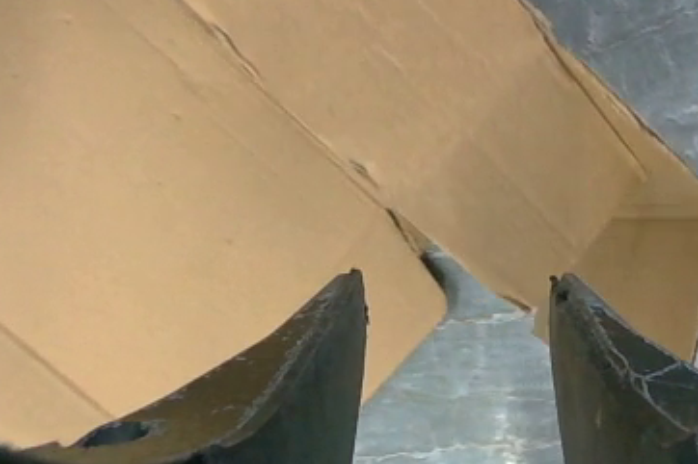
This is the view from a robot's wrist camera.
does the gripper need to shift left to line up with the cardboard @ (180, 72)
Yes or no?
Yes.
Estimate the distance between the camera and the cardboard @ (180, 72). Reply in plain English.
Close to 36.7 cm.
